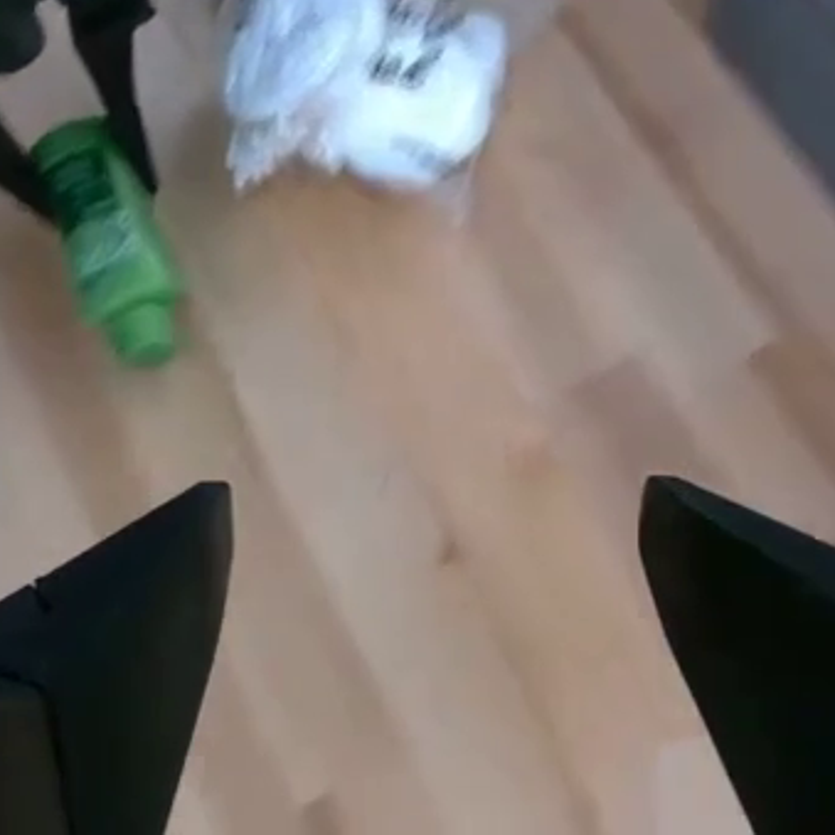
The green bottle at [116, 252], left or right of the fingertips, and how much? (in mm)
Something like 105 mm left.
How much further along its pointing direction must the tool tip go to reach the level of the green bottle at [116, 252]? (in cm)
Around 19.4 cm to go.
